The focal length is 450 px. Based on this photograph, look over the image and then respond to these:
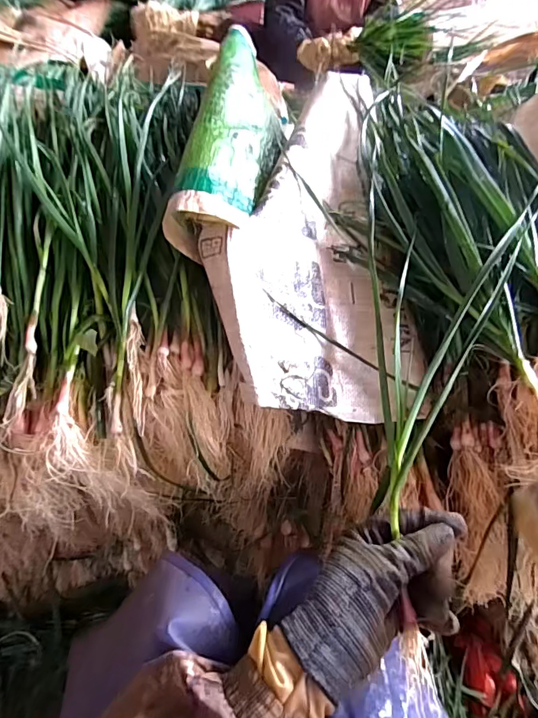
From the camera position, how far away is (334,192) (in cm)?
50.3

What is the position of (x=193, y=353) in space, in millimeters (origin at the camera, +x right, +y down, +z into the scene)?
(-72, -5, 428)

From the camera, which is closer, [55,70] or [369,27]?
[55,70]

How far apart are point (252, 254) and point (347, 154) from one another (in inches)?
8.19

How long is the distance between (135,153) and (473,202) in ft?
1.228

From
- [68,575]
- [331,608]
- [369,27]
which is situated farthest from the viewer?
[369,27]

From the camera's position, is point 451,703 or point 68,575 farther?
point 68,575

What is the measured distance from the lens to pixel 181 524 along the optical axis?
0.639 m

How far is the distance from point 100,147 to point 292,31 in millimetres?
1015

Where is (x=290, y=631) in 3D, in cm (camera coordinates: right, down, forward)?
(1.4, 18.2, 30.2)

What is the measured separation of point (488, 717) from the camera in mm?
610

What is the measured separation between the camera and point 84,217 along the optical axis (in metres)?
0.479

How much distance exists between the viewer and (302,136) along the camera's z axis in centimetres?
51.5

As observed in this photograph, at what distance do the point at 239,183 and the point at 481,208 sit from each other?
24.9cm

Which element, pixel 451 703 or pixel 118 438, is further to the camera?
pixel 451 703

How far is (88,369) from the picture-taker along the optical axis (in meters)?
0.447

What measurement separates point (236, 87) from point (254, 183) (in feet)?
0.630

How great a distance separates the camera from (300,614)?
0.309 m

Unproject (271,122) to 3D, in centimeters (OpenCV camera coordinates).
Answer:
(0.4, -31.9, 61.0)

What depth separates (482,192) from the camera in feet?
1.513

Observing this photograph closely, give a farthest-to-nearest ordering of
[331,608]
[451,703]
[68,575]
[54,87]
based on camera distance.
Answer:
[68,575] → [54,87] → [451,703] → [331,608]

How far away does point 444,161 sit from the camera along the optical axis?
0.486 metres

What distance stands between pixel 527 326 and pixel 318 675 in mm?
338
